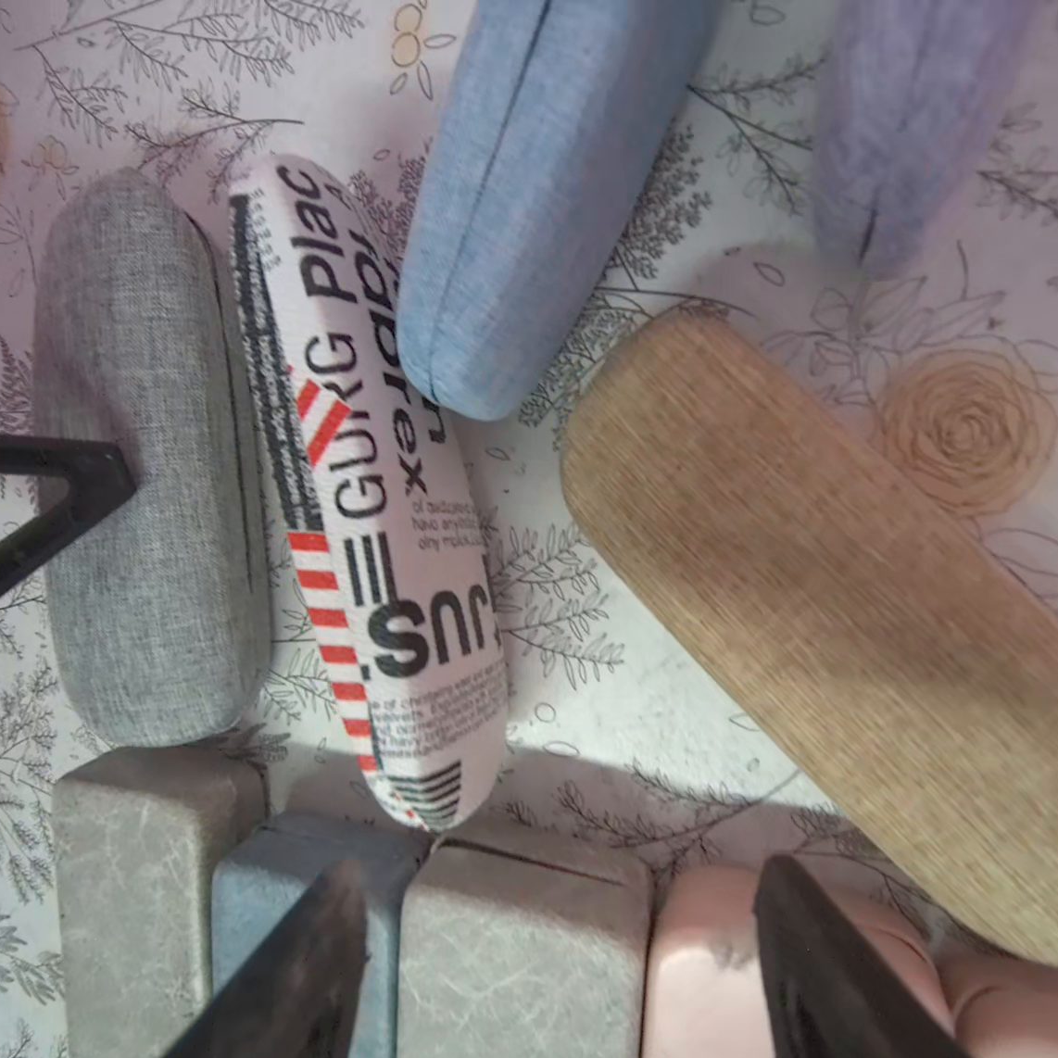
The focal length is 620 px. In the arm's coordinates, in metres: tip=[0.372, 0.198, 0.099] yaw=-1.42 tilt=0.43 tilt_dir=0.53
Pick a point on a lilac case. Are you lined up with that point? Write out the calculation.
Lilac case: pixel (911, 124)
Spot straight below the gripper: (612, 713)
Error right in the picture ≈ 0.056 m
Error up in the picture ≈ 0.122 m
Picture right, in the arm's axes = (cos(yaw), sin(yaw)) = (cos(-1.42), sin(-1.42)) = (0.150, -0.989)
Picture up, in the arm's axes = (-sin(yaw), cos(yaw)) = (0.989, 0.150)
Move = error right · picture right + error up · picture up = 0.056 · (0.150, -0.989) + 0.122 · (0.989, 0.150) = (0.129, -0.037) m
Target = tip + move = (0.372, 0.198) + (0.129, -0.037) = (0.501, 0.161) m
Distance to move = √(0.129² + (-0.037)²) = 0.134 m
Lined up (within 0.02 m)? 0.134 ≥ 0.02, so no
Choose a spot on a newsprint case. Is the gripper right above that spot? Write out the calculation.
Newsprint case: pixel (392, 500)
Spot straight below the gripper: (612, 713)
Error right in the picture ≈ -0.051 m
Error up in the picture ≈ 0.058 m
Picture right, in the arm's axes = (cos(yaw), sin(yaw)) = (cos(-1.42), sin(-1.42)) = (0.150, -0.989)
Picture up, in the arm's axes = (-sin(yaw), cos(yaw)) = (0.989, 0.150)
Move = error right · picture right + error up · picture up = -0.051 · (0.150, -0.989) + 0.058 · (0.989, 0.150) = (0.050, 0.059) m
Target = tip + move = (0.372, 0.198) + (0.050, 0.059) = (0.422, 0.257) m
Distance to move = √(0.050² + 0.059²) = 0.077 m
Lined up (within 0.02 m)? 0.077 ≥ 0.02, so no
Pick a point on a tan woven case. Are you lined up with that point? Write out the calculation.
Tan woven case: pixel (890, 627)
Spot straight below the gripper: (612, 713)
Error right in the picture ≈ 0.065 m
Error up in the picture ≈ 0.033 m
Picture right, in the arm's axes = (cos(yaw), sin(yaw)) = (cos(-1.42), sin(-1.42)) = (0.150, -0.989)
Picture up, in the arm's axes = (-sin(yaw), cos(yaw)) = (0.989, 0.150)
Move = error right · picture right + error up · picture up = 0.065 · (0.150, -0.989) + 0.033 · (0.989, 0.150) = (0.042, -0.059) m
Target = tip + move = (0.372, 0.198) + (0.042, -0.059) = (0.414, 0.139) m
Distance to move = √(0.042² + (-0.059)²) = 0.072 m
Lined up (within 0.02 m)? 0.072 ≥ 0.02, so no
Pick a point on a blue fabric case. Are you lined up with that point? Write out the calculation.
Blue fabric case: pixel (535, 193)
Spot straight below the gripper: (612, 713)
Error right in the picture ≈ -0.015 m
Error up in the picture ≈ 0.120 m
Picture right, in the arm's axes = (cos(yaw), sin(yaw)) = (cos(-1.42), sin(-1.42)) = (0.150, -0.989)
Picture up, in the arm's axes = (-sin(yaw), cos(yaw)) = (0.989, 0.150)
Move = error right · picture right + error up · picture up = -0.015 · (0.150, -0.989) + 0.120 · (0.989, 0.150) = (0.116, 0.033) m
Target = tip + move = (0.372, 0.198) + (0.116, 0.033) = (0.488, 0.231) m
Distance to move = √(0.116² + 0.033²) = 0.121 m
Lined up (within 0.02 m)? 0.121 ≥ 0.02, so no
